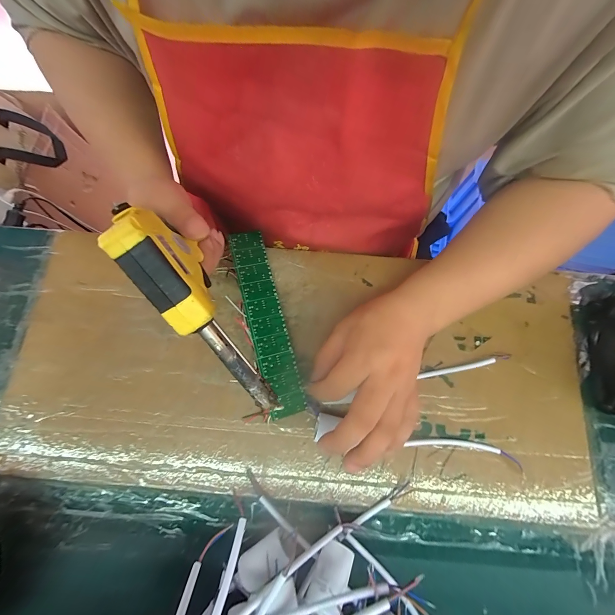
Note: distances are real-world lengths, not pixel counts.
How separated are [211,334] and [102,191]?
94.1 cm

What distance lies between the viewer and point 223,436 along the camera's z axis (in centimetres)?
28.0

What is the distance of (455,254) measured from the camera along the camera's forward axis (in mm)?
284

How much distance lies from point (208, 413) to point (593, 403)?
1.328 ft

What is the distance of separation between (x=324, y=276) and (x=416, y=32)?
0.682 feet

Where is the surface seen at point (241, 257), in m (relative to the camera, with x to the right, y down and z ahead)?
(-0.074, -0.056, 0.308)

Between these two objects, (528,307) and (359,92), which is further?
(528,307)

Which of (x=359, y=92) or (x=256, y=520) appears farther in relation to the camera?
(x=256, y=520)

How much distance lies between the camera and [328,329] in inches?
12.22

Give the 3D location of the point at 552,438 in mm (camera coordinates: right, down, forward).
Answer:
(248, 133, 280)

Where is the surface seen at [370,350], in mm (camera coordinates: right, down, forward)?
(51, 35, 224)

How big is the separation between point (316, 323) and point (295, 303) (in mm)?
33

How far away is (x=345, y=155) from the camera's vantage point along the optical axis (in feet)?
0.733

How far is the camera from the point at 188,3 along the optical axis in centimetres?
17.4

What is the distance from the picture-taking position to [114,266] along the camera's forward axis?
0.316 metres

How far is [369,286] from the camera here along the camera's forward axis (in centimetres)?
31.9

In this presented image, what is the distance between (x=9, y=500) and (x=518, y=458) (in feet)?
1.615

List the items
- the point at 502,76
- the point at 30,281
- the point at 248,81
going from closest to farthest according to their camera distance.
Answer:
1. the point at 502,76
2. the point at 248,81
3. the point at 30,281

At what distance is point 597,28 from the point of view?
0.156 meters

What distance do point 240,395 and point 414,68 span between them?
304mm

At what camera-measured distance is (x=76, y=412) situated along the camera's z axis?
27.8cm

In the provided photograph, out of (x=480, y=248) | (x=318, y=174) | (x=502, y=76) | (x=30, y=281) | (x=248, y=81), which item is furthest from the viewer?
(x=30, y=281)
